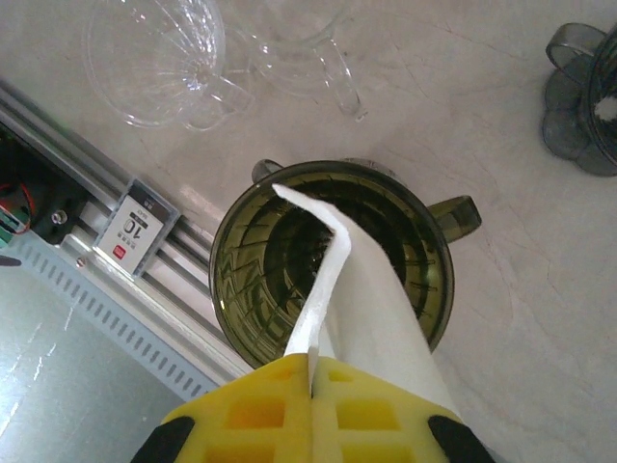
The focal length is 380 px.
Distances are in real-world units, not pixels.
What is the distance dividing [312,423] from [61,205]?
395mm

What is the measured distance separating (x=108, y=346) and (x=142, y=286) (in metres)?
0.083

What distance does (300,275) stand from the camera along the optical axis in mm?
209

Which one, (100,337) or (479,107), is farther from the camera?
(100,337)

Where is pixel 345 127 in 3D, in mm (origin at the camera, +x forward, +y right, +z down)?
(317, 35, -88)

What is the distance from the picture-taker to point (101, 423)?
42.0cm

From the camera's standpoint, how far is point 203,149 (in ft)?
1.128

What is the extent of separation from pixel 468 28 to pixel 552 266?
7.83 inches

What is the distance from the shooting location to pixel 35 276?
404 millimetres

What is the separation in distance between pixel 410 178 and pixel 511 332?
15.5cm

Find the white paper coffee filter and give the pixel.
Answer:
(371, 299)

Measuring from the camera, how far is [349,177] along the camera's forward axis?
15.7 cm

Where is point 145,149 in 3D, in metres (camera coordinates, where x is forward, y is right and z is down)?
(0.355, -0.150, -0.079)

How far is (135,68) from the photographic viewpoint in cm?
34.3

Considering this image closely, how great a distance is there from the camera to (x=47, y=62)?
1.182ft

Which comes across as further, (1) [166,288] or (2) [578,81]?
(1) [166,288]

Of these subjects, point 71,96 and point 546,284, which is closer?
point 546,284

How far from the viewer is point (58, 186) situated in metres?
0.366
